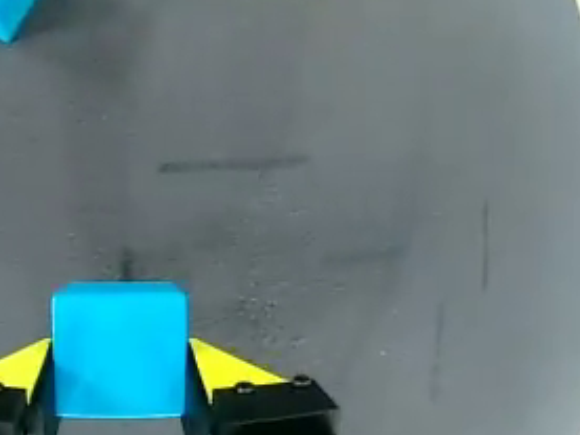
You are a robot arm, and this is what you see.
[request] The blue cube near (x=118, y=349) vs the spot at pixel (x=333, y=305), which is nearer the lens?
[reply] The blue cube near (x=118, y=349)
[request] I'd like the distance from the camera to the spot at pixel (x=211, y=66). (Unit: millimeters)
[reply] Approx. 144 mm
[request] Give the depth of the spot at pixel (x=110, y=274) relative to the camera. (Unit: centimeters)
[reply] Approx. 13.0 cm
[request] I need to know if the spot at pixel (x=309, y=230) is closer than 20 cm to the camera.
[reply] Yes
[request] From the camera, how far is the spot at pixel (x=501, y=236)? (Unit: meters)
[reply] Approx. 0.208 m
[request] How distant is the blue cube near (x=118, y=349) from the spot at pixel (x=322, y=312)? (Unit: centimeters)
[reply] Approx. 9.0 cm
